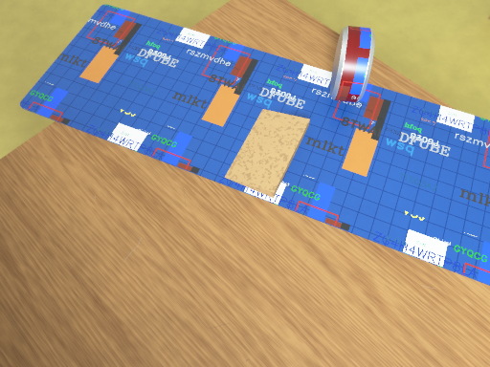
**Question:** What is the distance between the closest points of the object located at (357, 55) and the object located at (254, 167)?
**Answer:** 3.7 centimetres

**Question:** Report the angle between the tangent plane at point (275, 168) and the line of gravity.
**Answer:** 77 degrees

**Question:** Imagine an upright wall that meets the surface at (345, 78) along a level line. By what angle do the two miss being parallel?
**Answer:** 25 degrees

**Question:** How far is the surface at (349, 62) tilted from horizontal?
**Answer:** 41 degrees

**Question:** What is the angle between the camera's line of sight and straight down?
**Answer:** 27 degrees

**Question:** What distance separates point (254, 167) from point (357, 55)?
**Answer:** 16.5 centimetres

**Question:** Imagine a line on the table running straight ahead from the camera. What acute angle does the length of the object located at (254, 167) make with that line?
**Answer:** 28 degrees

